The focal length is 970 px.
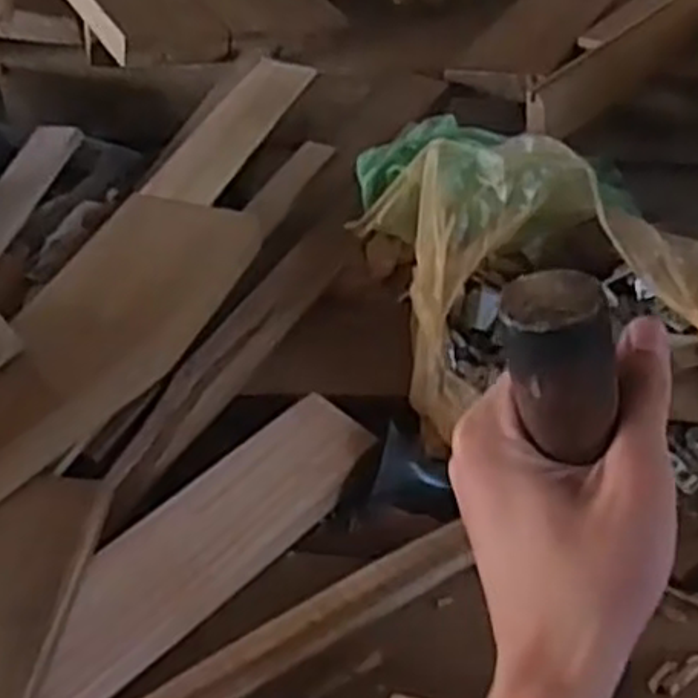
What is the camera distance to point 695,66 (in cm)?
103.7

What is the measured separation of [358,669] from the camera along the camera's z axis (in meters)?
0.60

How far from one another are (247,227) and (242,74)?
29.5 centimetres

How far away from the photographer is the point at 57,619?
585mm

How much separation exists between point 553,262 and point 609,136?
32.4 cm

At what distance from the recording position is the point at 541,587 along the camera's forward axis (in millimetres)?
309

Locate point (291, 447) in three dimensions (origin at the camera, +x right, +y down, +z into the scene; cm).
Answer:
(-4.1, 7.2, 70.7)

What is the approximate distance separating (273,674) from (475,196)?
38.3 cm

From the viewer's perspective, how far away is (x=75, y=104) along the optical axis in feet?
4.18

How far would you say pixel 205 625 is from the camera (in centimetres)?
64.0

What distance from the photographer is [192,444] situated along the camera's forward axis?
724 mm

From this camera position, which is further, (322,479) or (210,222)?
(210,222)

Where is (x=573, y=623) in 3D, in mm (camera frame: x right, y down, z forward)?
(70, 86, 300)

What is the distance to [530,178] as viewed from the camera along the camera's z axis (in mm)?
737

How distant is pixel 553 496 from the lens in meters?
0.31

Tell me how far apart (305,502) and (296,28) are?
2.094ft

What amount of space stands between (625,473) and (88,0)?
955mm

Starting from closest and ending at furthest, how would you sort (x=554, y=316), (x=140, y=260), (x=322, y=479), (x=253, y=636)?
(x=554, y=316) → (x=253, y=636) → (x=322, y=479) → (x=140, y=260)

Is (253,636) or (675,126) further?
(675,126)

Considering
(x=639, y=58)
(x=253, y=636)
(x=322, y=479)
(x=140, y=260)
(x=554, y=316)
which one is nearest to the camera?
(x=554, y=316)

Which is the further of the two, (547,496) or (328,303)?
(328,303)

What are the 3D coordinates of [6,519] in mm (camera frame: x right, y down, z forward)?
(-215, 108, 625)

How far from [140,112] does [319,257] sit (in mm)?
584
